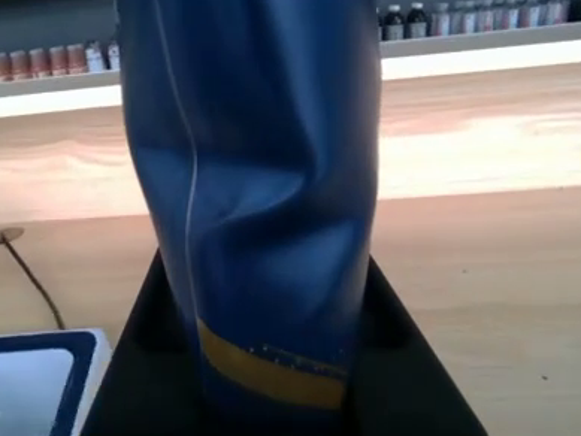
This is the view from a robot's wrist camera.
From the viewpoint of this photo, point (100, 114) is 0.584 meters away.
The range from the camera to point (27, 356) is 0.269 meters.
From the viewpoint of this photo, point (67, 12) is 1.907 meters away.
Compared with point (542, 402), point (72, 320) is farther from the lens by 0.090 meters.
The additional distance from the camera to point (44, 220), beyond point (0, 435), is 0.404 meters.
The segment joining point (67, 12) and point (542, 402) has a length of 2.122 meters.
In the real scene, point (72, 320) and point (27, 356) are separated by 0.167 meters, point to point.
